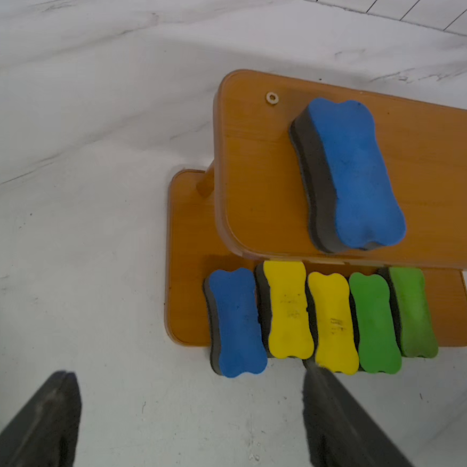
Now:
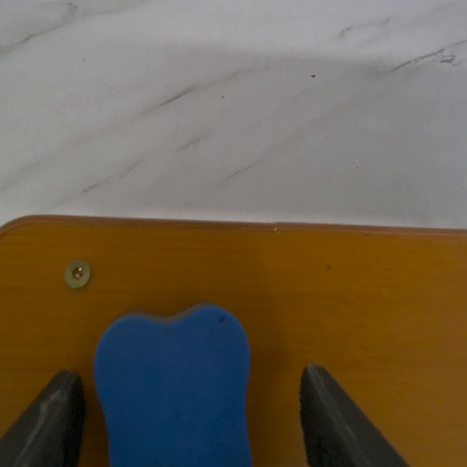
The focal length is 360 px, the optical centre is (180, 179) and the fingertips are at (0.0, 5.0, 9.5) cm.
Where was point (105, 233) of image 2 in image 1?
[282, 81]
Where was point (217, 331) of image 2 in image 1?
[358, 108]
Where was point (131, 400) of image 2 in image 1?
[328, 127]
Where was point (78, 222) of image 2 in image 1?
[269, 75]
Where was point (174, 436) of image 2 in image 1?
[348, 143]
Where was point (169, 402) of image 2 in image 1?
[344, 130]
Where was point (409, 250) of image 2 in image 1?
[424, 109]
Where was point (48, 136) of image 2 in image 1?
[142, 99]
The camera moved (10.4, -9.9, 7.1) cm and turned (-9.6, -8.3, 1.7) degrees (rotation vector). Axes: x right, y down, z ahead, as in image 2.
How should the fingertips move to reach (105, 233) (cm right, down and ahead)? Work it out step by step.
In image 1: (282, 81)
Lens distortion: small
Corrected for the turn = (282, 81) rotated by (9.6, 8.3, -1.7) degrees = (346, 0)
Shift in x = 346 − 105 = 241 px
Pixels from centre = 346 − 180 = 166 px
Depth = (focal length × move right − pixels from centre × move ahead) ÷ shift = (360 × 10.4 − 166 × 7.1) ÷ 241 = (3744 − 1178.6) ÷ 241 = 2565.4 ÷ 241 = 10.6 cm
Right of the camera = (x − centre x) × depth ÷ focal length = (105 − 180) × 10.6 ÷ 360 = -2.2 cm
Down from the camera = (y − centre y) × depth ÷ focal length = (233 − 179) × 10.6 ÷ 360 = 1.6 cm
From the fingertips = (right, down, depth) − fingertips = (-2.2, 1.6, 10.6) − (0.0, 5.0, 9.5) = (-2.2, -3.4, 1.1) cm
Would the fingertips close on that exact spot? no
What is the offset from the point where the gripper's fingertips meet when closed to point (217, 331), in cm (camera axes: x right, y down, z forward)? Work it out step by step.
In image 1: (358, 108)
Lens distortion: small
Corrected for the turn = (358, 108) rotated by (9.6, 8.3, -1.7) degrees = (437, 26)
Shift in y = 26 − 331 = -305 px
Pixels from centre = 26 − 179 = -153 px
Depth = (focal length × move down − pixels from centre × move ahead) ÷ shift = (360 × (-9.9) − (-153) × 7.1) ÷ (-305) = (-3564 − (-1086.3)) ÷ (-305) = -2477.7 ÷ (-305) = 8.1 cm
Right of the camera ≈ 0.8 cm
Down from the camera ≈ 3.2 cm
From the fingertips = (right, down, depth) − fingertips = (0.8, 3.2, 8.1) − (0.0, 5.0, 9.5) = (0.8, -1.8, -1.4) cm
Would the fingertips close on that exact spot? no
